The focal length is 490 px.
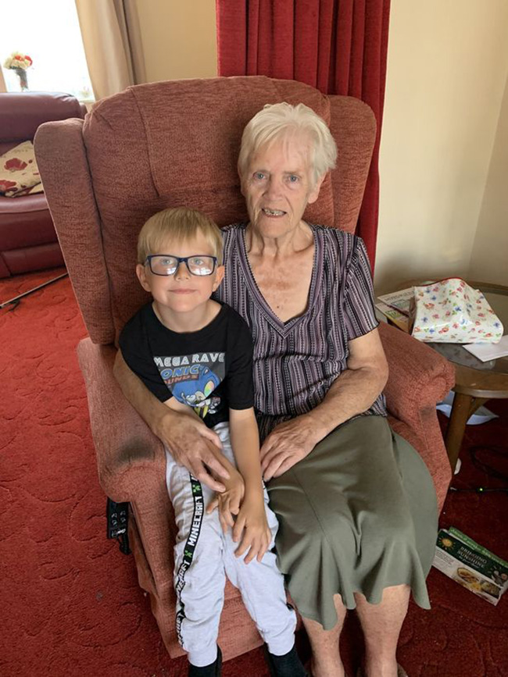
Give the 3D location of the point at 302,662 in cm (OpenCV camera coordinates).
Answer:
(12, 82, 124)

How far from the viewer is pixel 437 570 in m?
1.47

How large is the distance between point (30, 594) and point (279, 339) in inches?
42.0

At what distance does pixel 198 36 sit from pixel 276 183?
2722 mm

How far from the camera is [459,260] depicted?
7.80 feet

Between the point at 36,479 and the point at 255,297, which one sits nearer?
the point at 255,297

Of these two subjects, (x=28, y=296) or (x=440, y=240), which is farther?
(x=28, y=296)

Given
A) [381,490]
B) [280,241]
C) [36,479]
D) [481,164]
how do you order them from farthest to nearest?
[481,164], [36,479], [280,241], [381,490]

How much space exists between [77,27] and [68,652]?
170 inches

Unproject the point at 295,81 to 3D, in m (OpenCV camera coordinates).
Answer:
(0.12, -0.74, 1.40)

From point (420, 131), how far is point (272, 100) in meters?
0.93

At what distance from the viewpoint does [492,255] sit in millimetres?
2246

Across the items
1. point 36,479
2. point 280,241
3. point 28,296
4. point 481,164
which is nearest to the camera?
point 280,241

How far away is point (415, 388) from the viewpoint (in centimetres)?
127

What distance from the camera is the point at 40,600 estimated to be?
1435mm

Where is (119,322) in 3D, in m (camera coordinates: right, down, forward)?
(-0.38, -0.05, 1.39)

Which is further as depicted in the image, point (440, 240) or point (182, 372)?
point (440, 240)

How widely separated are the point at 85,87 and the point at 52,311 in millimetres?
2343

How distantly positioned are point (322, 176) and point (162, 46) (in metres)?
3.21

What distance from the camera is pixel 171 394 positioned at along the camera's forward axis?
117cm

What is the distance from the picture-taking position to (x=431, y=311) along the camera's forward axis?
1.59 metres

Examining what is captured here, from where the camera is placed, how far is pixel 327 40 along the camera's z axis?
155 cm

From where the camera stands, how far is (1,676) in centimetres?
126
